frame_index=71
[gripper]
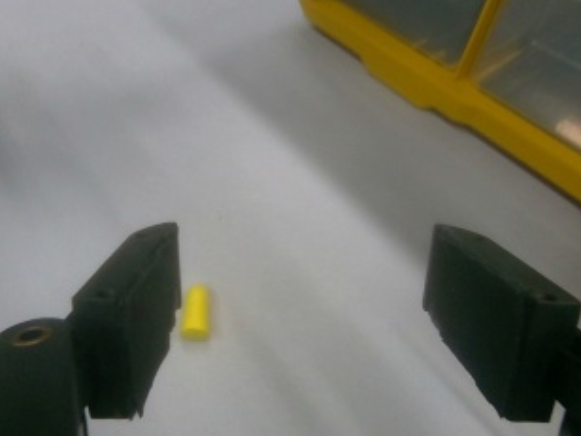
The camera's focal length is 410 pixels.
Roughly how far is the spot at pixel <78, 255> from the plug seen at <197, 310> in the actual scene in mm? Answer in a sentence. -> distance from the spot at pixel <78, 255> to the plug seen at <197, 310> is roughly 72 mm
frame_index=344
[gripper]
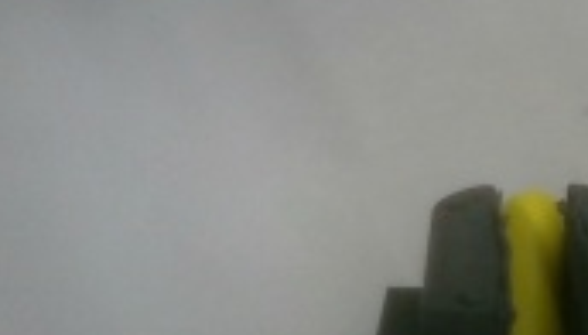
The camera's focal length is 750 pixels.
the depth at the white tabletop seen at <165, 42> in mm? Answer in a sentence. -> Seen from the camera, the white tabletop seen at <165, 42> lies at a depth of 176 mm.
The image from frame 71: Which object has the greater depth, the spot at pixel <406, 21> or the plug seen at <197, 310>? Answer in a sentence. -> Comparing the spot at pixel <406, 21> with the plug seen at <197, 310>, the object at greater depth is the spot at pixel <406, 21>.
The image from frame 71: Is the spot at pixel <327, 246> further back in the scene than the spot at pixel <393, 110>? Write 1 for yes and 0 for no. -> 0
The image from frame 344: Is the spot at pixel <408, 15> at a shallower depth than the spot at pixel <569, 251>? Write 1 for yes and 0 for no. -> 0
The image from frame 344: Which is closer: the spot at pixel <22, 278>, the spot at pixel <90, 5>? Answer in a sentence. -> Of the spot at pixel <22, 278> and the spot at pixel <90, 5>, the camera is closer to the spot at pixel <22, 278>.
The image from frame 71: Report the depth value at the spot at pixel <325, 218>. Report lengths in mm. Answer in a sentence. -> The range from the camera to the spot at pixel <325, 218> is 220 mm.
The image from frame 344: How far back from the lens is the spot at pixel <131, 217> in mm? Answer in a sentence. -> The depth of the spot at pixel <131, 217> is 159 mm.
